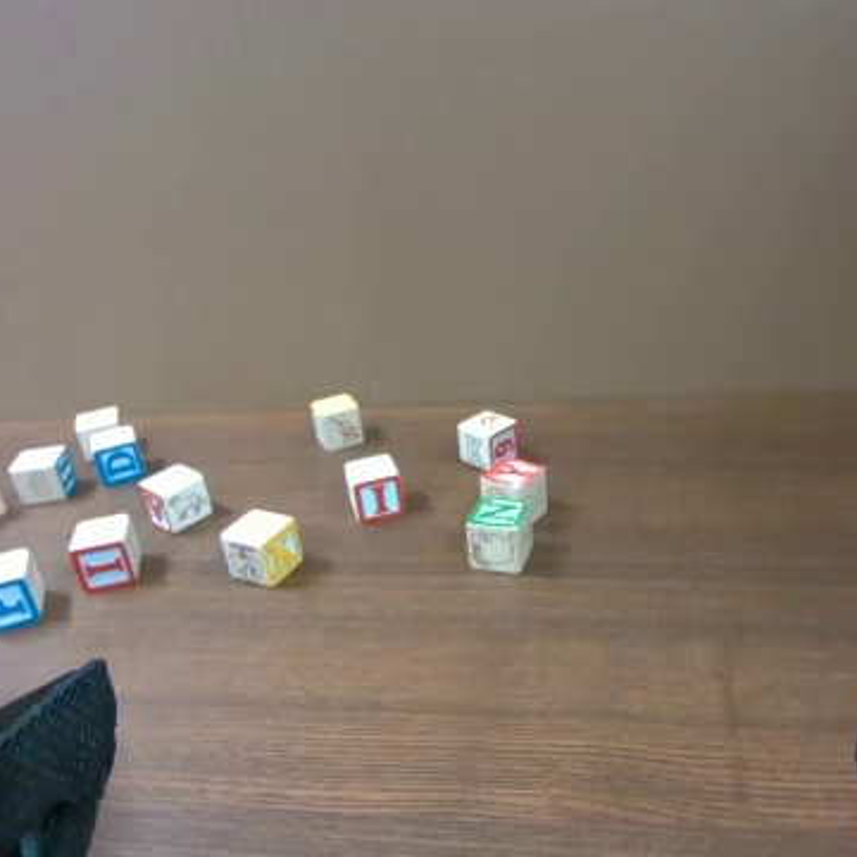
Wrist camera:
(1) Work out how far the gripper fingertips are from the cat cube at pixel 105,546. Answer in cm.
Solution: 39.9 cm
(2) how far ahead along the gripper direction is the bird cube at pixel 5,586
Answer in cm.
Solution: 25.9 cm
(3) How far left or right should I steer the arm to line up with the bird cube at pixel 5,586 (cm)?
Solution: 25.6 cm left
(4) How far should the end effector advance along its axis to be level with the red-faced cube at pixel 377,491 (cm)?
Solution: 34.6 cm
(5) Tell me if the red-faced cube at pixel 377,491 is further right than the fingers. Write 1 for yes and 0 for no.
Solution: 0
